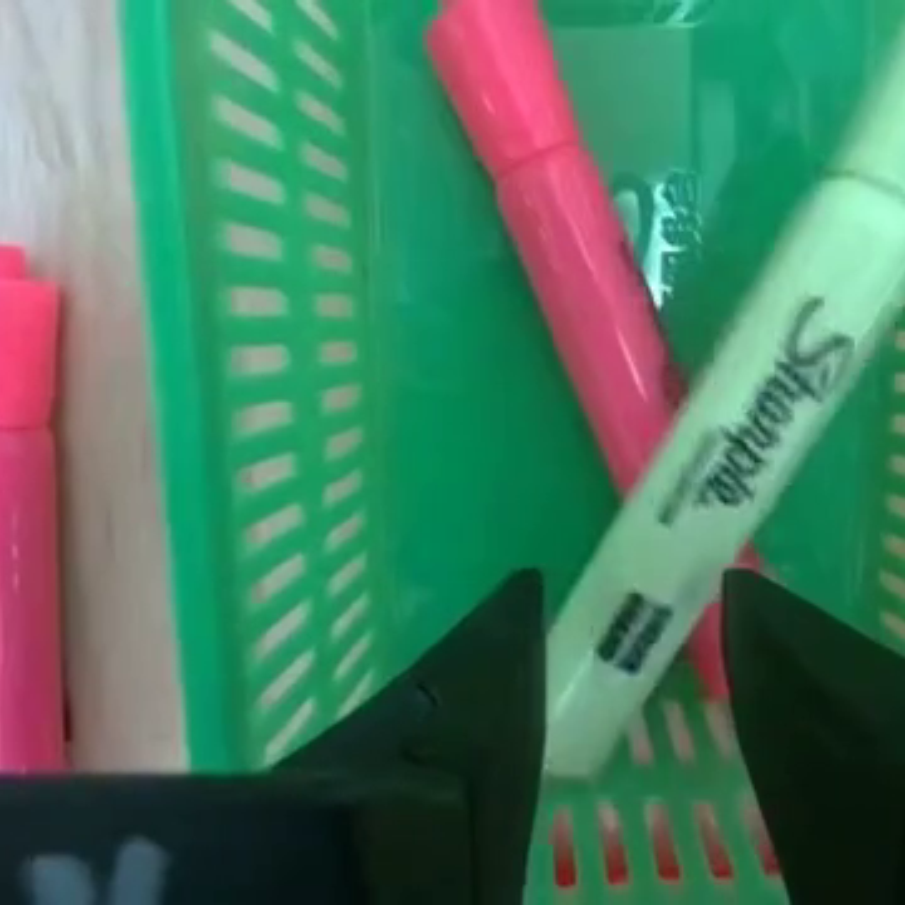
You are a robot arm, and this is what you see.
Suppose I rotate this shot 90° clockwise to make it portrait. Will the pink marker at (554, 230) sit lower or higher in the frame than the pale yellow-green marker at (755, 428)? Answer in JSON.
=> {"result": "higher"}
To put a marker next to the pink marker at (554, 230) on the side farthest from the pale yellow-green marker at (755, 428), should it go on the right or left of the pink marker at (554, 230) in the photo? Answer in JSON.
=> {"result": "left"}
